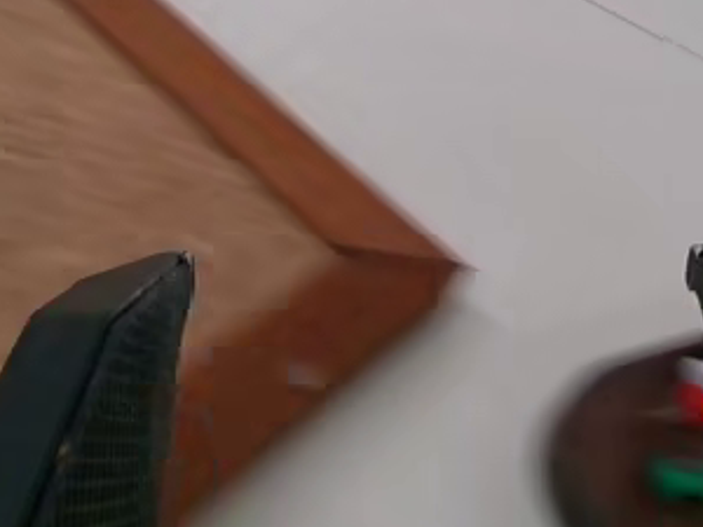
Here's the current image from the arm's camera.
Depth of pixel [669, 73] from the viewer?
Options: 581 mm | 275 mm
275 mm
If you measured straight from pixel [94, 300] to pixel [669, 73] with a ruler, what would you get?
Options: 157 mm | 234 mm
234 mm
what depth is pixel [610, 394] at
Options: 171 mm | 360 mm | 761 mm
171 mm
